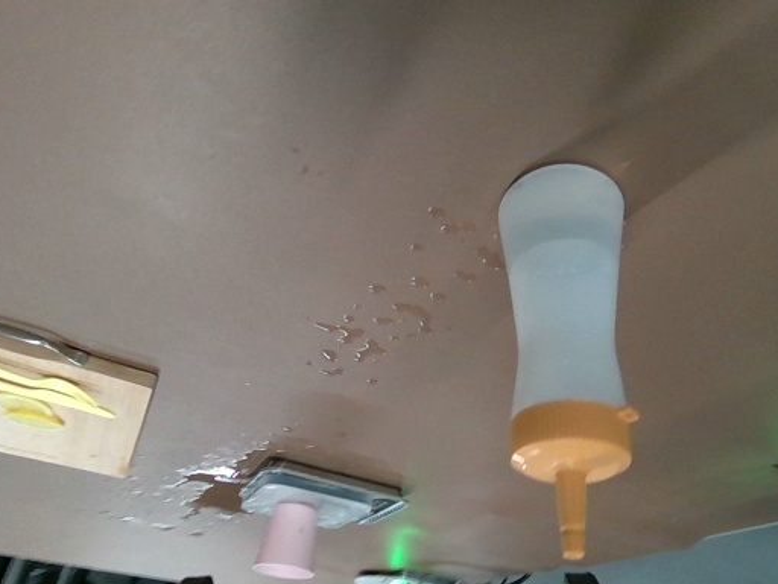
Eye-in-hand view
Select true or false: the sauce bottle at x=564, y=326 is to the right of the pink cup.
a. true b. false
a.
If a flash went off at the camera, which object would its light reach last, the sauce bottle at x=564, y=326 or the pink cup?
a. the sauce bottle b. the pink cup
b.
Scanning the photo from top to bottom, do you reach the pink cup before the sauce bottle at x=564, y=326?
a. yes b. no
b.
If this photo were rotated 90 degrees clockwise, would the pink cup be below or above the sauce bottle at x=564, y=326?
a. below b. above
b.
